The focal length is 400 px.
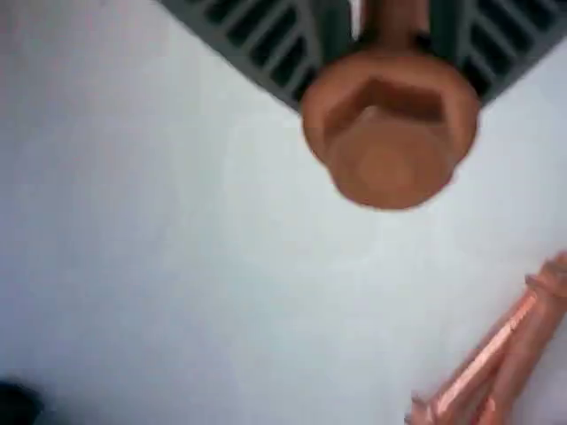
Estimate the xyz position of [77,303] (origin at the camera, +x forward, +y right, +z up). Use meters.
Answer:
(0.276, -0.141, -0.062)

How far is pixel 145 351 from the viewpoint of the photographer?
278 mm

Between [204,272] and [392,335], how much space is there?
0.14 metres

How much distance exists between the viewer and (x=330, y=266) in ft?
0.91

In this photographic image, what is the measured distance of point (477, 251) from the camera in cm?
27.6

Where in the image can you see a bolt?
(390, 133)

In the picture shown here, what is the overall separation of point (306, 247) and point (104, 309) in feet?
0.47

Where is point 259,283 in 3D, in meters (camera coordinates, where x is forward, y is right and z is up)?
(0.277, -0.017, -0.050)

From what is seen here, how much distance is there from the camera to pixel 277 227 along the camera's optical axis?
0.902 ft

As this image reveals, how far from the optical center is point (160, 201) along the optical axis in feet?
0.89

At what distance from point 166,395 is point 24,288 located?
12.3cm

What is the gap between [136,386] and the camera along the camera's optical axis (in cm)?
27.8

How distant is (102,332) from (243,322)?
9.7 cm

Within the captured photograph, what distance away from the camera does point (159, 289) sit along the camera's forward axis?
0.28 meters

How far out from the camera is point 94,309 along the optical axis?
277mm
